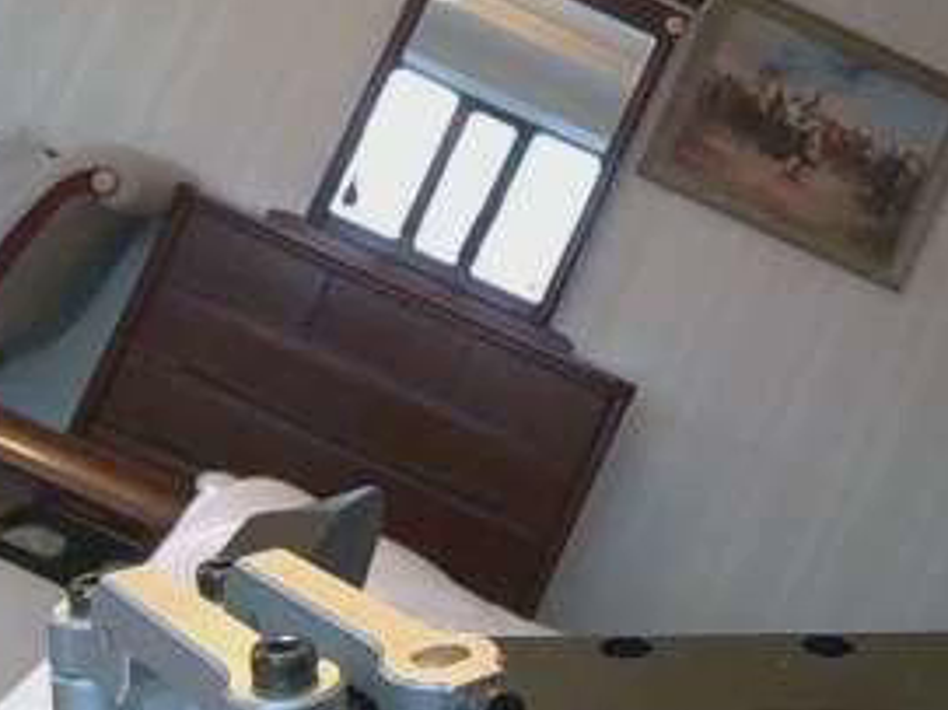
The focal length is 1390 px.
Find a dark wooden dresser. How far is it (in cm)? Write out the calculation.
Position in the image: (295, 358)
Opposite edges: (130, 302), (580, 502)
Apparent span = sqrt((580 - 130)**2 + (502 - 302)**2) = 492 px
Real span ~ 113.8 cm
Depth = focal length * real span / apparent span = 1390 * 113.8 / 492 = 321.5 cm
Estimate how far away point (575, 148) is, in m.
3.73
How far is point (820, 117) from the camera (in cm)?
381.4
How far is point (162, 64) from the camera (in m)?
3.65
